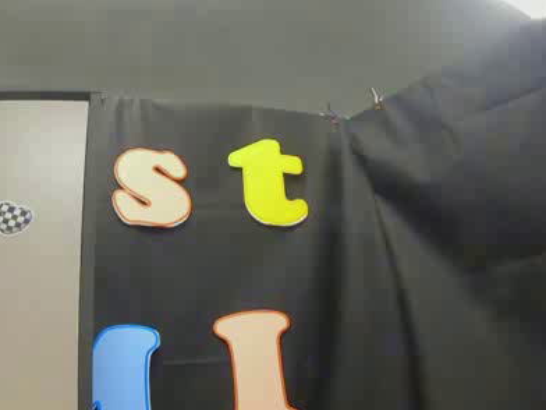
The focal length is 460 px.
Input: The spot at x=500, y=265 — depth? A rough figure will do.
Output: 1031 mm
Input: The spot at x=187, y=137 — depth? A rough figure will do.
Output: 1309 mm
Input: The spot at x=265, y=254 — depth? A rough figure will do.
Output: 1228 mm
Input: The spot at x=209, y=110 — depth? A rough figure will do.
Output: 1376 mm
Input: The spot at x=351, y=385 — depth? A rough figure will do.
Output: 1078 mm
Input: The spot at x=191, y=265 — depth? A rough figure will do.
Output: 1140 mm
Input: Distance of the spot at x=22, y=366 from camera < 900 mm?
Output: yes
